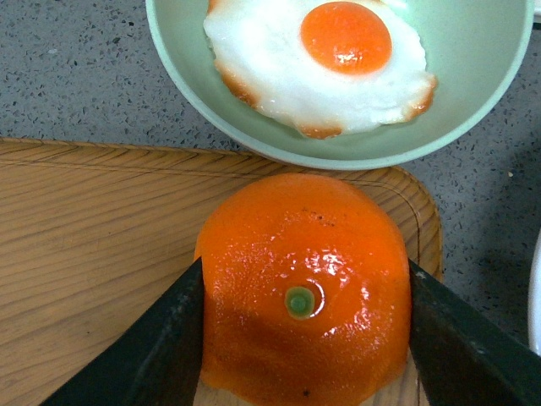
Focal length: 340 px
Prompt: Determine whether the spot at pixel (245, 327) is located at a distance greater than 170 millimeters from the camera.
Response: no

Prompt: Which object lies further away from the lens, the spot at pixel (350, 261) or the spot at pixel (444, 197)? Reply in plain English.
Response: I'd go with the spot at pixel (444, 197).

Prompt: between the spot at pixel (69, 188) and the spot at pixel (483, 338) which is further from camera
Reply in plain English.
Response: The spot at pixel (69, 188) is farther.

